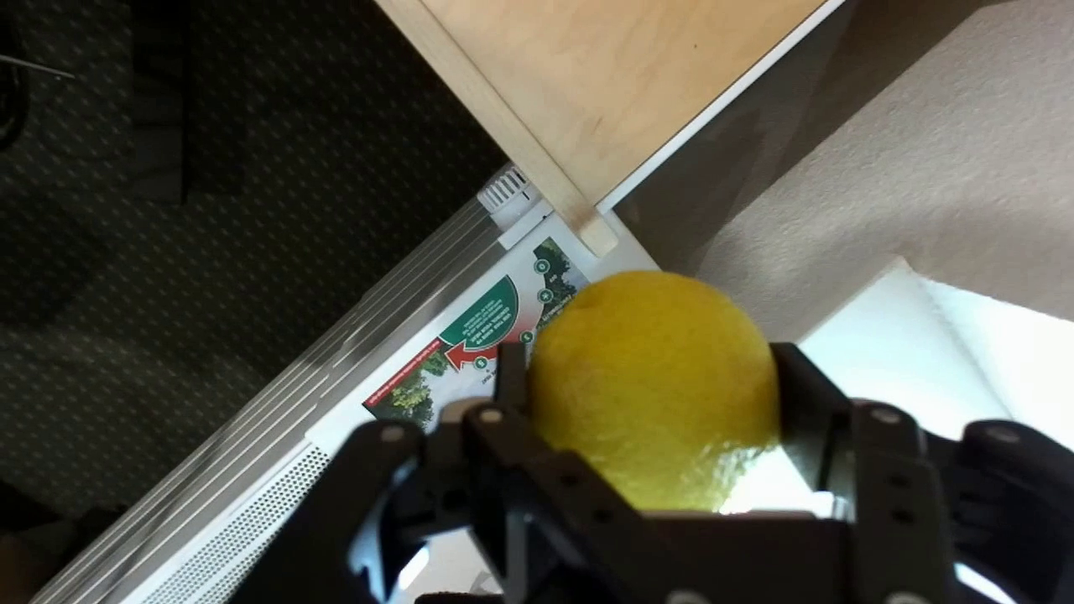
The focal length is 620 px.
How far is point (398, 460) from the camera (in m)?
0.11
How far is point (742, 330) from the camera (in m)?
0.15
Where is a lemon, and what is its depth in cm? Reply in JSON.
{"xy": [654, 378], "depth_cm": 14.0}
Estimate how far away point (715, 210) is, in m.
0.56
